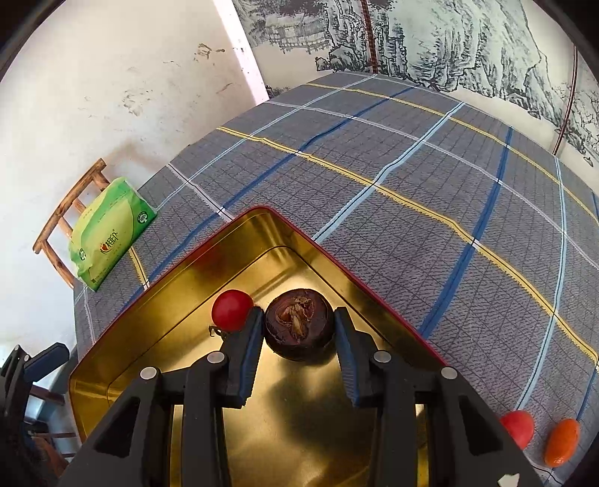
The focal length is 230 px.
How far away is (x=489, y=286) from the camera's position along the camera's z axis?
0.12 m

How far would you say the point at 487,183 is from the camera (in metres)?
0.17

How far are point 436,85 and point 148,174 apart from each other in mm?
985

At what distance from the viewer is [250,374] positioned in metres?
0.08

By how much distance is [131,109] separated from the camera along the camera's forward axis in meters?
0.53

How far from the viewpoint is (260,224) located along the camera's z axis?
14.8cm

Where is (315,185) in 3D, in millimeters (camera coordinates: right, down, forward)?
(17, -64, 210)

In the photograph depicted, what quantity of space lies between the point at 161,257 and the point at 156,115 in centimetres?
75.2

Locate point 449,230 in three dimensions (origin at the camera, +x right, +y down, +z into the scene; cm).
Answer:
(12.1, -1.8, 15.4)

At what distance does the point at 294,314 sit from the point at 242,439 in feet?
0.32

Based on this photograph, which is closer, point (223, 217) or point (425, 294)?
point (425, 294)

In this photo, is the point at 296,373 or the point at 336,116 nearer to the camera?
the point at 296,373

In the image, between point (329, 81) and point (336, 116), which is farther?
point (329, 81)

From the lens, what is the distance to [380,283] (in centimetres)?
14.8

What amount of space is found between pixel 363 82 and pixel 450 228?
0.39 meters

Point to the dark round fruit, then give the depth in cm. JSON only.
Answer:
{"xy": [299, 322], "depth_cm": 11.0}

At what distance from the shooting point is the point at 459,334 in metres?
0.11

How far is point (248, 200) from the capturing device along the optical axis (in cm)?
22.1
